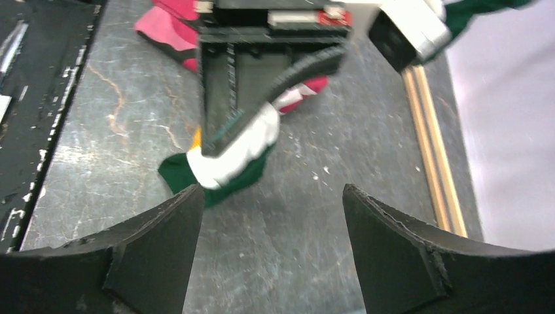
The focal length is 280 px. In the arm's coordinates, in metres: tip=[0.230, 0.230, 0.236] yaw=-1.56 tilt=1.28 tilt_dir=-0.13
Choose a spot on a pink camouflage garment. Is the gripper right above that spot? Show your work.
Pink camouflage garment: pixel (166, 26)
Where the gripper would land: (198, 231)
Offset right in the image ≈ -0.073 m
Offset up in the image ≈ 0.266 m
Image right, in the arm's axes = (cos(yaw), sin(yaw)) = (cos(-1.56), sin(-1.56)) = (0.011, -1.000)
Image up, in the arm's axes = (-sin(yaw), cos(yaw)) = (1.000, 0.011)
Move = offset right * image right + offset up * image up = -0.073 * (0.011, -1.000) + 0.266 * (1.000, 0.011) = (0.265, 0.076) m
Target = tip + move = (0.230, 0.230) + (0.265, 0.076) = (0.495, 0.306) m
Length of the move = sqrt(0.265^2 + 0.076^2) = 0.276 m
Lined up (within 0.02 m)? 0.276 >= 0.02, so no
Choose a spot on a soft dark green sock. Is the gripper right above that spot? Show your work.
Soft dark green sock: pixel (174, 170)
Where the gripper would land: (198, 231)
Offset right in the image ≈ -0.037 m
Offset up in the image ≈ 0.070 m
Image right, in the arm's axes = (cos(yaw), sin(yaw)) = (cos(-1.56), sin(-1.56)) = (0.011, -1.000)
Image up, in the arm's axes = (-sin(yaw), cos(yaw)) = (1.000, 0.011)
Move = offset right * image right + offset up * image up = -0.037 * (0.011, -1.000) + 0.070 * (1.000, 0.011) = (0.070, 0.038) m
Target = tip + move = (0.230, 0.230) + (0.070, 0.038) = (0.300, 0.268) m
Length of the move = sqrt(0.070^2 + 0.038^2) = 0.080 m
Lined up (within 0.02 m)? 0.080 >= 0.02, so no
